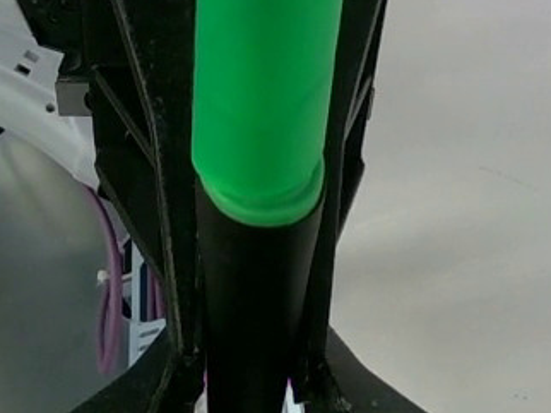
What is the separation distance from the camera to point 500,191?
0.46 metres

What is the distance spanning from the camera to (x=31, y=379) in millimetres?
509

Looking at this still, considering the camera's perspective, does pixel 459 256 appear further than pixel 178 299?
Yes

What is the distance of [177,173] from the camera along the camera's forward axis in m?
0.10

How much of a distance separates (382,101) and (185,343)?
0.46 metres

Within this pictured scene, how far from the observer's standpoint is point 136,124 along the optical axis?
0.435 feet

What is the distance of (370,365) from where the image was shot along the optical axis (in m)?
0.42

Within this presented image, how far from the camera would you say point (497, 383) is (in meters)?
0.39

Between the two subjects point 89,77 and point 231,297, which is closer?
point 231,297

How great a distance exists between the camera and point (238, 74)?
0.07 m

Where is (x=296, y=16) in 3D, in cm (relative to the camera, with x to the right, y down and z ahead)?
(0.2, -1.9, 6.8)

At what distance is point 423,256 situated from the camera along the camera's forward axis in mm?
449

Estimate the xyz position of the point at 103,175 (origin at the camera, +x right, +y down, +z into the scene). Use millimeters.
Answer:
(-39, -7, 150)

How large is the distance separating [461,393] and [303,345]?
0.31 meters

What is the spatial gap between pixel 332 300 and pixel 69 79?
0.32 metres

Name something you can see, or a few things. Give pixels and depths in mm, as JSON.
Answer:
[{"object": "green cap", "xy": [264, 40], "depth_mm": 69}]

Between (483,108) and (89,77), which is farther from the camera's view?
(483,108)

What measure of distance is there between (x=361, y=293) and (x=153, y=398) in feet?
1.19
